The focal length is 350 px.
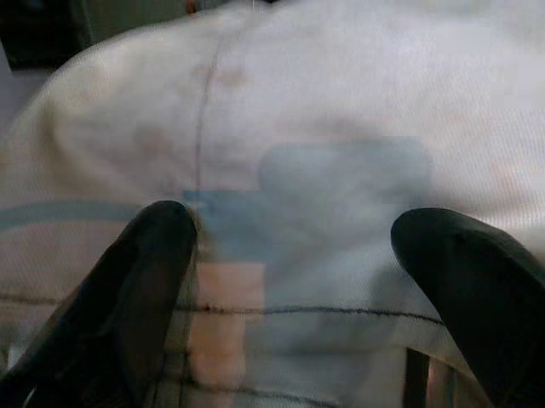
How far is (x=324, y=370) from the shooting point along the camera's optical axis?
92 mm

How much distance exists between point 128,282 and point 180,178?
0.05 metres

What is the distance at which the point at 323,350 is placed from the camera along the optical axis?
3.66 inches

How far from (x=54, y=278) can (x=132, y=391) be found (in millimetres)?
46

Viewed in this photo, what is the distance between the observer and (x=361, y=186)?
0.10 m

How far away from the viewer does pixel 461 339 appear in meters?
0.08

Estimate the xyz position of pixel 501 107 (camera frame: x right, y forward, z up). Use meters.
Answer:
(0.066, 0.100, 0.027)

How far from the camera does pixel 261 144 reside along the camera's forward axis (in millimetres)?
104

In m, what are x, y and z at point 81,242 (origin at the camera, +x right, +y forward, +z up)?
(-0.055, 0.099, -0.012)

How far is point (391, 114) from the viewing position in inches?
4.01

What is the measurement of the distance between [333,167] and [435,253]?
3.6 centimetres

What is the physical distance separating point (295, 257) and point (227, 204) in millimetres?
26

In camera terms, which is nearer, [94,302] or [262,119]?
[94,302]

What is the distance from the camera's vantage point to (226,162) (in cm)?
10.6

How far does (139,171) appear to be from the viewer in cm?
10.9

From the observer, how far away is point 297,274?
10.0 centimetres

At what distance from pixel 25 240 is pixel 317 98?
0.305 ft

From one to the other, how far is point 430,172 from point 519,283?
0.04 metres

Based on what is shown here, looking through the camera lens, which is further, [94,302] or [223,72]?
[223,72]

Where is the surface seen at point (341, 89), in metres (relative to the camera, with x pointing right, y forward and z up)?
(0.021, 0.105, 0.034)
